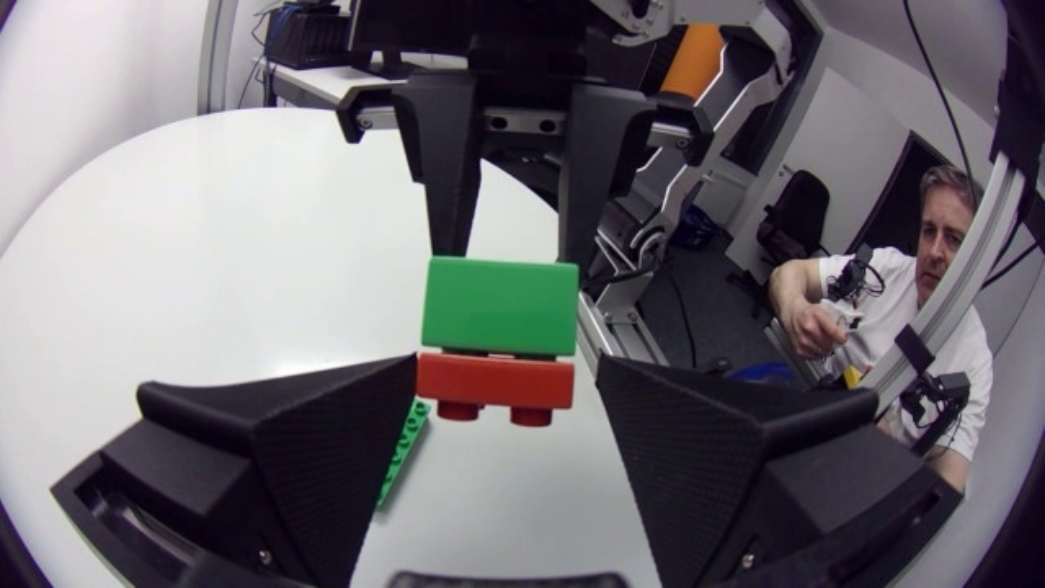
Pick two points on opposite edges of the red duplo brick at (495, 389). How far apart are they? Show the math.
Physical size: about 3.2 cm
Edge pixels: (416, 384), (571, 395)
Size in the image = sqrt((571 - 416)^2 + (395 - 384)^2) = 155 px
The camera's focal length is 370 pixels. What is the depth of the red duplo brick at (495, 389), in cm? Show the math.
Depth = focal length * physical size / size in the image = 370 * 3.2 / 155 = 7.6 cm
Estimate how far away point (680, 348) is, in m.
1.584
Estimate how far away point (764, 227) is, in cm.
219.7
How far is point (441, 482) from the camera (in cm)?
24.4
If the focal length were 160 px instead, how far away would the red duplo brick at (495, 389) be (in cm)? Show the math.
Depth = focal length * physical size / size in the image = 160 * 3.2 / 155 = 3.3 cm
